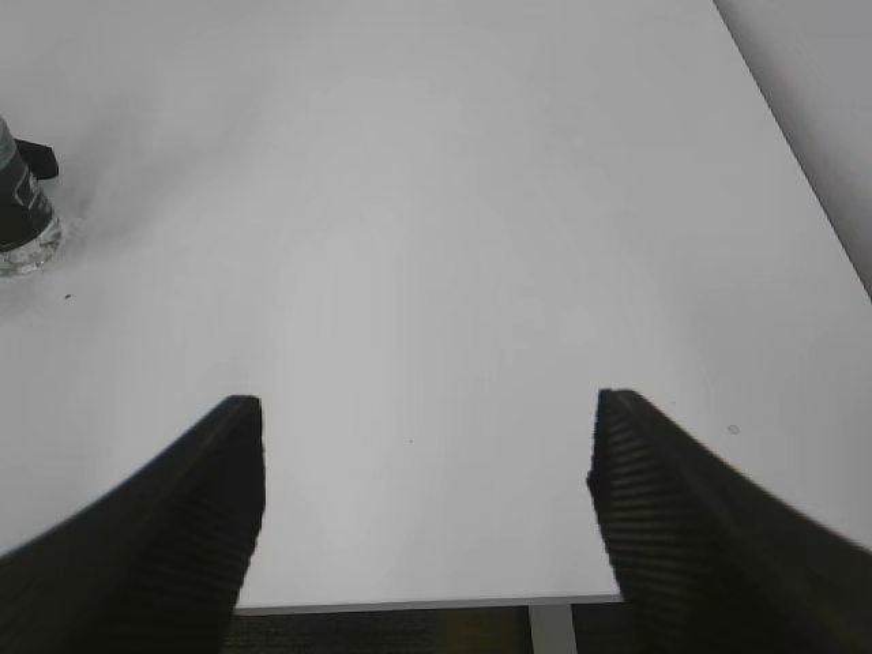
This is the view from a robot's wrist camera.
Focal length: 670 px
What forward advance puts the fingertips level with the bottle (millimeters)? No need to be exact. 309 millimeters
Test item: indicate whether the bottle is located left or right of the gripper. left
